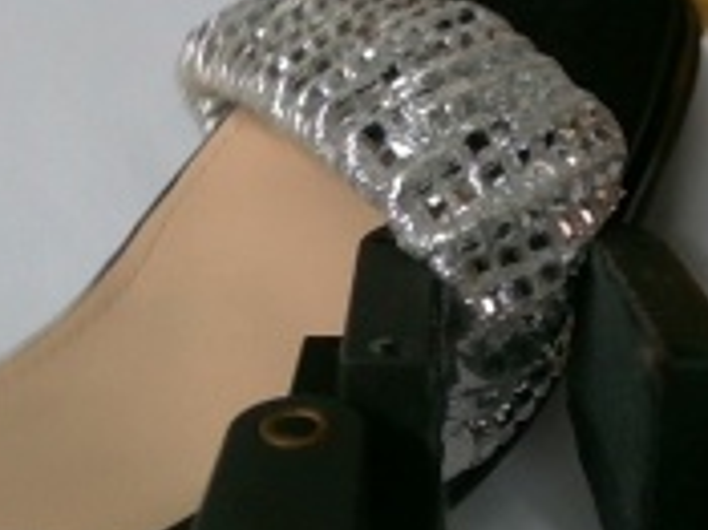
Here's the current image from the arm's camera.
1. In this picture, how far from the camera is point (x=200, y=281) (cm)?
It's about 16.3 centimeters away.
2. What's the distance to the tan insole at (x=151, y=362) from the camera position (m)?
0.157 meters or so.
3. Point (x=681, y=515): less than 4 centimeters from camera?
no
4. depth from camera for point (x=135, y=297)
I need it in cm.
16.7 centimeters, roughly.
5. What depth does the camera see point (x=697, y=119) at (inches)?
The depth is 6.2 inches.
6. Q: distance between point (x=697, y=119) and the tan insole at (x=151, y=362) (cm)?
Close to 10.8 centimeters.
